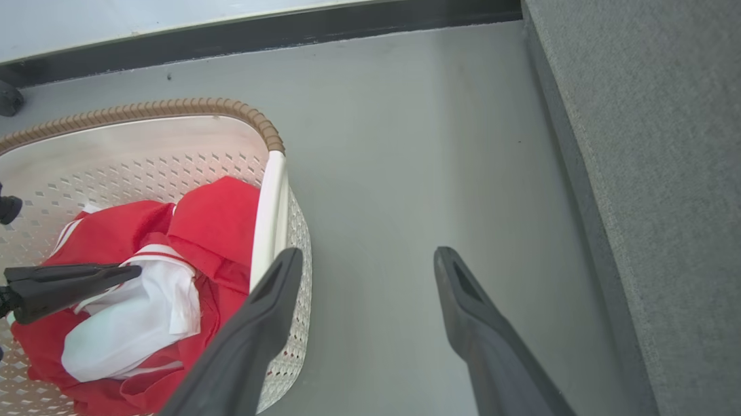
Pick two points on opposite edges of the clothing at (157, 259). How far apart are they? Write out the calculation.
Real span ~ 21.6 cm
Edge pixels: (62, 392), (213, 182)
Apparent span = sqrt((213 - 62)**2 + (392 - 182)**2) = 259 px
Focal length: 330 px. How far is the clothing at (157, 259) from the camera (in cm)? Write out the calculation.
Depth = focal length * real span / apparent span = 330 * 21.6 / 259 = 27.5 cm
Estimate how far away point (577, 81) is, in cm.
21.9
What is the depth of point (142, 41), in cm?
46.7
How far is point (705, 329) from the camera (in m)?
0.130
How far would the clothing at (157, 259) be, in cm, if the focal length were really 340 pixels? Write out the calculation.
Depth = focal length * real span / apparent span = 340 * 21.6 / 259 = 28.4 cm
